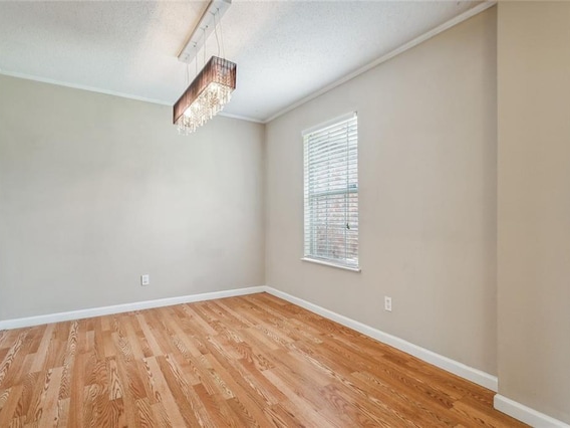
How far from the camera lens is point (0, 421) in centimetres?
183

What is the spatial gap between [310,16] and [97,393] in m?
3.01

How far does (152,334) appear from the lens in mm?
3123

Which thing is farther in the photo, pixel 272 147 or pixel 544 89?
pixel 272 147

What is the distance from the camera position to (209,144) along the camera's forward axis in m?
4.43

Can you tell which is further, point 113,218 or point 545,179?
point 113,218

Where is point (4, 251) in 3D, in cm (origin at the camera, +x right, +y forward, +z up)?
(-292, 331, -39)

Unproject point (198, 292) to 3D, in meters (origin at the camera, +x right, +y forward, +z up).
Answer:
(-1.20, 4.33, -1.10)

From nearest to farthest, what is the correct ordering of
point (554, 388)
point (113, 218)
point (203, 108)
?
point (554, 388) < point (203, 108) < point (113, 218)

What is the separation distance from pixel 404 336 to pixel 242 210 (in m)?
2.89

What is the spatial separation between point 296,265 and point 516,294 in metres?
2.67

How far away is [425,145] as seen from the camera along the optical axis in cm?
247

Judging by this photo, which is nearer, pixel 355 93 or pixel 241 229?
pixel 355 93

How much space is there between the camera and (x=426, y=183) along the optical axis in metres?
2.46

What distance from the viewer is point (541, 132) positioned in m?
1.67

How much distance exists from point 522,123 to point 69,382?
135 inches

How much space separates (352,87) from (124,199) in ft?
9.81

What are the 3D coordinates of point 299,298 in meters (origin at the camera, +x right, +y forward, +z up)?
(0.20, 4.03, -1.11)

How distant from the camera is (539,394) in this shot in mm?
1665

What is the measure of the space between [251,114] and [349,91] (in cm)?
178

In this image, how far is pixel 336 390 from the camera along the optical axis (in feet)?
6.81

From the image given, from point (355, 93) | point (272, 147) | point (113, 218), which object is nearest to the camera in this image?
point (355, 93)

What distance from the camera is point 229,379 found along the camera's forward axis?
2239 mm
